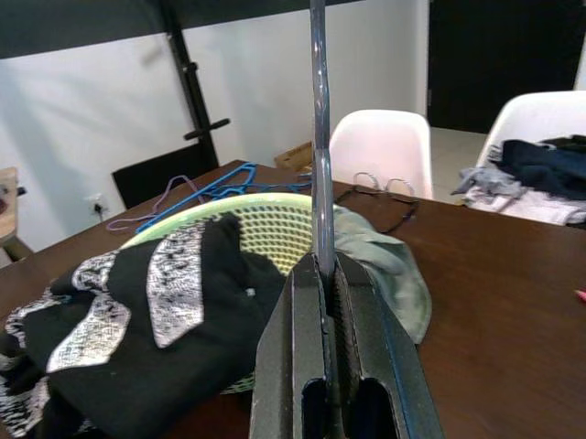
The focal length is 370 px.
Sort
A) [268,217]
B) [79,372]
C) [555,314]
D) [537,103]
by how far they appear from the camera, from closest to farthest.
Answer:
[79,372], [555,314], [268,217], [537,103]

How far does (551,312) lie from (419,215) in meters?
0.248

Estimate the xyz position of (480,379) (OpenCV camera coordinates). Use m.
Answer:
(0.173, 0.148, 0.325)

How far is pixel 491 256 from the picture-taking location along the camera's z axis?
47.3 centimetres

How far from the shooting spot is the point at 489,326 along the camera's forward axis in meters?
0.375

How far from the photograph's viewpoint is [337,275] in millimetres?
96

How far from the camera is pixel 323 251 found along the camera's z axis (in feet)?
0.342

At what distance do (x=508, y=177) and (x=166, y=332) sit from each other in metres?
0.825

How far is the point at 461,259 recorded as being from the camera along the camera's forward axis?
0.478m

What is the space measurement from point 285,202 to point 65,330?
0.270 m

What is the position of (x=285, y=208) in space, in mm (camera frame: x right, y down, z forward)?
(-1, -6, 476)

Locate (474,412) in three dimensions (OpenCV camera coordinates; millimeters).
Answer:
(156, 164, 301)

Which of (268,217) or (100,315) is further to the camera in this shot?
(268,217)

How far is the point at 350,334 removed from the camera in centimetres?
7.4

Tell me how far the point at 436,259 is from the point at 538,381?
0.192 meters

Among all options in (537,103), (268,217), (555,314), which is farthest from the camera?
(537,103)

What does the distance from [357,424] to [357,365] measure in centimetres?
1.0

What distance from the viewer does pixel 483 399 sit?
30.9 cm

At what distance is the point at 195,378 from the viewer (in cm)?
25.3

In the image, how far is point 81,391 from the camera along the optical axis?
25.6 cm

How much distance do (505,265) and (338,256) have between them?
0.438 metres
